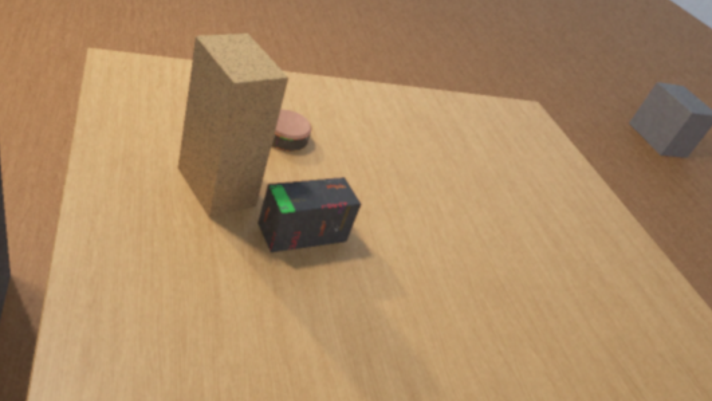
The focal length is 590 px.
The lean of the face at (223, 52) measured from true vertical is 90 deg.
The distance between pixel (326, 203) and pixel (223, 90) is 0.21 metres.
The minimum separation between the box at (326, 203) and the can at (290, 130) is 0.16 metres.
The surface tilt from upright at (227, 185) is 0 deg.
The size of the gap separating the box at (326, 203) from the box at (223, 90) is 0.03 metres.
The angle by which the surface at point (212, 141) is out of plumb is 0 deg.
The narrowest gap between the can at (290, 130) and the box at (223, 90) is 0.09 metres.
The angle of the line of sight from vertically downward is 51 deg.
